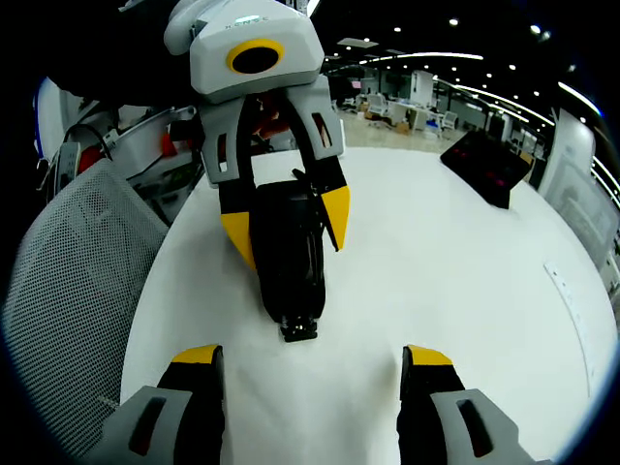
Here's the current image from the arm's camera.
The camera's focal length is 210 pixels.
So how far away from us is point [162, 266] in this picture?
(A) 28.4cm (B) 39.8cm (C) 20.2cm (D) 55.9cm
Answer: C
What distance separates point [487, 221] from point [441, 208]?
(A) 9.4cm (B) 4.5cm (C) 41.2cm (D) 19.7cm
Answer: A
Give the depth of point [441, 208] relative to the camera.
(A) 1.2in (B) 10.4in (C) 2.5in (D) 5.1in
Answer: B
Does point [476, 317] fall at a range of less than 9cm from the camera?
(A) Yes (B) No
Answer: B
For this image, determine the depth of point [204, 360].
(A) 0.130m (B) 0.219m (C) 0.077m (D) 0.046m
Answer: C
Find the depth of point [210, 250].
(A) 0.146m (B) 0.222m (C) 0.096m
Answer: B
